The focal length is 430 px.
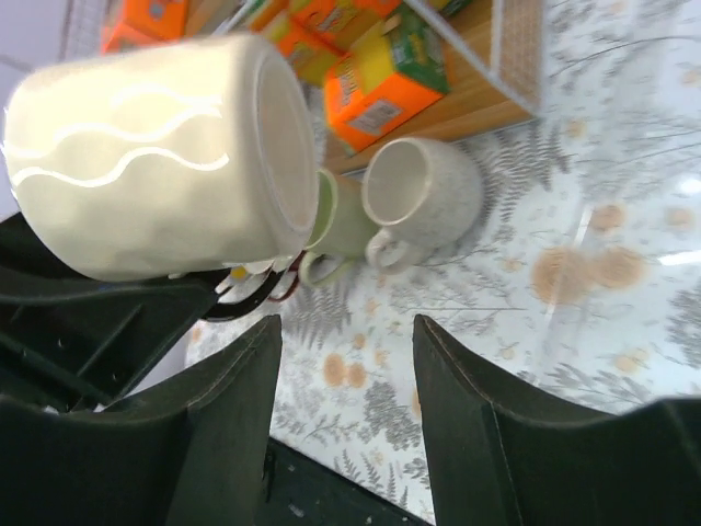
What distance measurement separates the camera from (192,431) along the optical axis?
0.066m

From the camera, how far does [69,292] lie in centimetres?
19.5

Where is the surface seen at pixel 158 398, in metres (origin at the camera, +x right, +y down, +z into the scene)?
(-0.035, 0.024, 0.078)

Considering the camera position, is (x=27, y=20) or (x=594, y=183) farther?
(x=27, y=20)

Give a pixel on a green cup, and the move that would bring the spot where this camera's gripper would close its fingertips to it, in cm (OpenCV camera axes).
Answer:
(346, 221), offset (-0.3, -6.6, 28.8)

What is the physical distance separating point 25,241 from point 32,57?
2.460 ft

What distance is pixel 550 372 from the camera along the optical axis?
13.25 inches

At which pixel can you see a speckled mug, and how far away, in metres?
(425,195), 0.343 metres

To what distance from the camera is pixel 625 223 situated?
12.21 inches

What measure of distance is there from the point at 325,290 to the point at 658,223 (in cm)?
36.6

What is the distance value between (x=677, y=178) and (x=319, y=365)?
0.413 meters

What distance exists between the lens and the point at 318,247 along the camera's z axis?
17.60 inches

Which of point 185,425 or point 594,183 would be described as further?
point 594,183

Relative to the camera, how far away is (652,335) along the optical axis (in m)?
0.290

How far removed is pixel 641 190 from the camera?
306 mm

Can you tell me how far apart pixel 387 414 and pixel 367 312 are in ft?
0.372

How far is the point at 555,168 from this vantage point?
1.164ft

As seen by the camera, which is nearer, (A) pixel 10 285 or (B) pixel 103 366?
(A) pixel 10 285

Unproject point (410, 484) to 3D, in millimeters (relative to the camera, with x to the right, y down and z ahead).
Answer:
(58, 213, 421)
